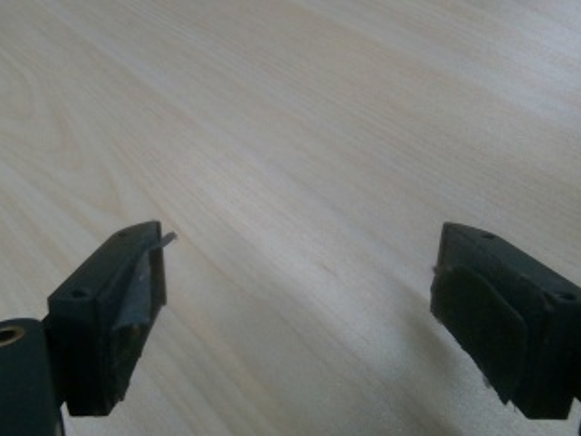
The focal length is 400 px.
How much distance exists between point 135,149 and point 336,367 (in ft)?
0.374

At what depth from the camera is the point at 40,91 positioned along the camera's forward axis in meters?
0.180

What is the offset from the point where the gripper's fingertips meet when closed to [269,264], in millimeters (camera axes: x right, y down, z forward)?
(-8, 9, 19)

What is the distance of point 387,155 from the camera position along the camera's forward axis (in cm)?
14.8

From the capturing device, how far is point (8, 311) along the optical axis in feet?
0.427

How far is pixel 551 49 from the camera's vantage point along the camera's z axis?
0.540 ft

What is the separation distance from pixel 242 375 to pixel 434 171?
94 mm

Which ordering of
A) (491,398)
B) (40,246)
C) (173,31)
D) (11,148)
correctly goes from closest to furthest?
1. (491,398)
2. (40,246)
3. (11,148)
4. (173,31)

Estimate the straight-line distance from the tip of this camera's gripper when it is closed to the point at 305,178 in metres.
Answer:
0.039

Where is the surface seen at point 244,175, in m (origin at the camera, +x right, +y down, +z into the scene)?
(-0.018, -0.016, 0.149)

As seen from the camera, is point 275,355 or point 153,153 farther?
point 153,153

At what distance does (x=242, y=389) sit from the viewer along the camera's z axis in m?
0.114

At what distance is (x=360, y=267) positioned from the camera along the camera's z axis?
0.129 metres

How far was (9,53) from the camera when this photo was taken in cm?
19.6

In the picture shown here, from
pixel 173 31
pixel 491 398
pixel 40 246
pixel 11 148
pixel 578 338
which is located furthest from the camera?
pixel 173 31

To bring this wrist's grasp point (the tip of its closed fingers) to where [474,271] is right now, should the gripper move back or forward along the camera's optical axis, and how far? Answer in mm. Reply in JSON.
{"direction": "back", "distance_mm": 29}

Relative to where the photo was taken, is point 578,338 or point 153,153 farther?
point 153,153

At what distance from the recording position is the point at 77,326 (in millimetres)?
62

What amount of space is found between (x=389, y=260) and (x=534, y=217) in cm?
4.9

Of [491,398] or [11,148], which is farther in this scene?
[11,148]

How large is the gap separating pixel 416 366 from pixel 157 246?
0.079 metres

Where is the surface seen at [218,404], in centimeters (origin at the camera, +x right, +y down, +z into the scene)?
(-2.1, 5.4, 11.3)

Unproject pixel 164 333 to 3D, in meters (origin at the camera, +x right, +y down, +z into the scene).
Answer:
(-0.040, 0.037, 0.123)

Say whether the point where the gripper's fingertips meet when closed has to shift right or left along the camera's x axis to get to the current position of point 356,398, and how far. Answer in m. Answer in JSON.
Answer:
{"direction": "right", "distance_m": 0.018}

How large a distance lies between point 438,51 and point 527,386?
0.141 metres

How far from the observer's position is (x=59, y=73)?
18.5cm

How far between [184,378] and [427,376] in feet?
0.231
